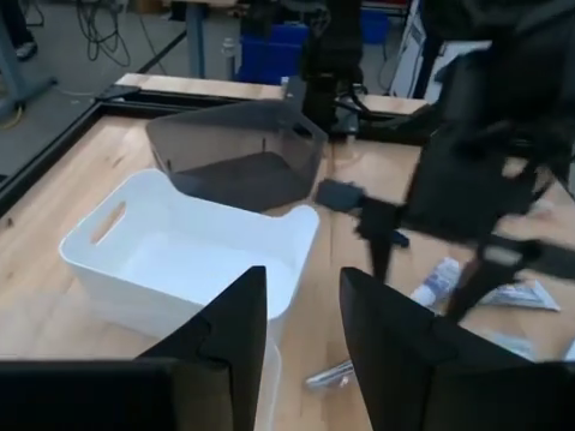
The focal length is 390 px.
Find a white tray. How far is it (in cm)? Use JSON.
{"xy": [163, 245], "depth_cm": 41.7}
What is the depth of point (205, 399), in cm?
4.9
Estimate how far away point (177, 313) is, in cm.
28.7
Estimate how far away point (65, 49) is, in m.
3.23
